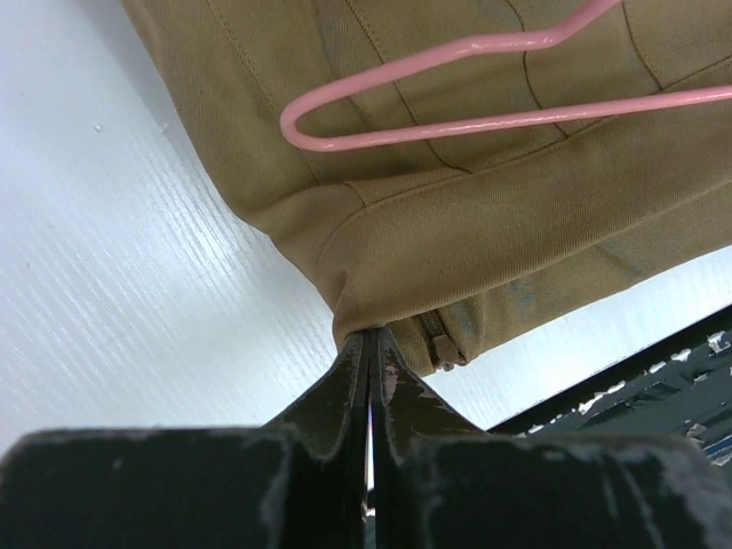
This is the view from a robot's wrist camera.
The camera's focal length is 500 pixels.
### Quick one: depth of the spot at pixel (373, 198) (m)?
0.162 m

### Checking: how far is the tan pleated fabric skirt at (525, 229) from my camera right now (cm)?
16.3 cm

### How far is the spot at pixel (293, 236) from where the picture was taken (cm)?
17.7 cm

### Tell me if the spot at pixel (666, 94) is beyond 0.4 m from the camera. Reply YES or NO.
NO

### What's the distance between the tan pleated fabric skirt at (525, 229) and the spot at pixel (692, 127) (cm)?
7.2 cm

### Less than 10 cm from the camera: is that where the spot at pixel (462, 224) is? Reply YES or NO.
NO

